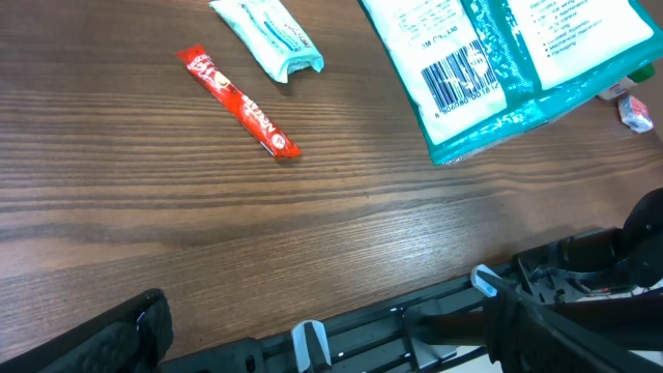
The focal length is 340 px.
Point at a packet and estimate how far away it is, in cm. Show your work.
Position in the image: (267, 134)
Endpoints: (187, 50), (288, 156)
Size in the image = sqrt((288 - 187)**2 + (156 - 50)**2) = 146 px
Real size ~ 14.8 cm
Distance = focal length * real size / size in the image = 340 * 14.8 / 146 = 34.5 cm
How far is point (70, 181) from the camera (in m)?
0.261
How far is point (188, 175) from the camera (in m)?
0.299
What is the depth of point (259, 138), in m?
0.330
